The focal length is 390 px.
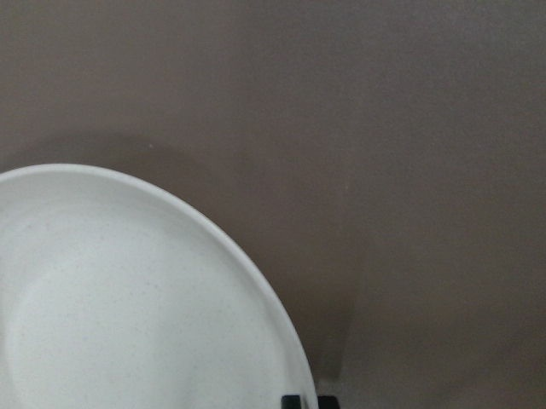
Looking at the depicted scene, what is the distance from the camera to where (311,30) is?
147mm

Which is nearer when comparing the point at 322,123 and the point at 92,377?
the point at 322,123

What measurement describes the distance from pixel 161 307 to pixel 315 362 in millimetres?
69

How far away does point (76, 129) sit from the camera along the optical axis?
176mm

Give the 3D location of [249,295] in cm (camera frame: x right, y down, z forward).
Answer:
(-1.0, 3.7, 15.8)

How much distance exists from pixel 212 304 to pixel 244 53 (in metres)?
0.10

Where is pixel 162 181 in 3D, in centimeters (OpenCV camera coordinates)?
(-4.8, -0.9, 17.0)

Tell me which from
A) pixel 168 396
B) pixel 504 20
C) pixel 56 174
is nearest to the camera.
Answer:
pixel 504 20

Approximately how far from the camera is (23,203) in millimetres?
162

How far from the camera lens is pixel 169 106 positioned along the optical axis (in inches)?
6.46

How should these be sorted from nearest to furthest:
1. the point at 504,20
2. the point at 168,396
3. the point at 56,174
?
the point at 504,20 → the point at 56,174 → the point at 168,396

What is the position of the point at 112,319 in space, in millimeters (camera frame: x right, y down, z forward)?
(-72, 52, 175)

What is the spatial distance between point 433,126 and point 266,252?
80 millimetres

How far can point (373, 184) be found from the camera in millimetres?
150

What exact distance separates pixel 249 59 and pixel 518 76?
0.10m

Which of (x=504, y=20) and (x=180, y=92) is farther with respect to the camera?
(x=180, y=92)

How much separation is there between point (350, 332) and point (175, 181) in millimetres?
96

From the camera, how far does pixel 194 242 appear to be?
16.0cm

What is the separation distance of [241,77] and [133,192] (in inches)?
2.43

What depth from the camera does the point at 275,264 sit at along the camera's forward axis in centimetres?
16.3

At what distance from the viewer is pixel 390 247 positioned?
0.15 m

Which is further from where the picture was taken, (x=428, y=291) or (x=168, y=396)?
(x=168, y=396)

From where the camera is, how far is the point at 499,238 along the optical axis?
0.466 ft
